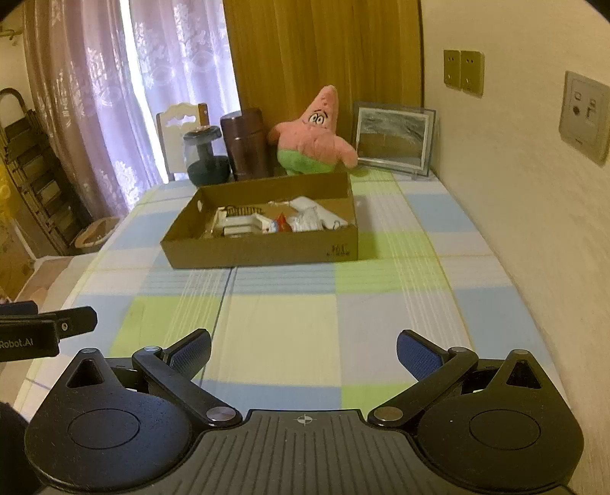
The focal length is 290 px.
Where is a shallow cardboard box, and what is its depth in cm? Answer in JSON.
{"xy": [183, 245], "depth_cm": 45.2}
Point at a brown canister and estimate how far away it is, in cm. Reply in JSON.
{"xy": [244, 134], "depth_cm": 64.3}
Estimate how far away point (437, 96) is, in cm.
55.9
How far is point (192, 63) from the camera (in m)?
1.205
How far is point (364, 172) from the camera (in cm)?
70.4
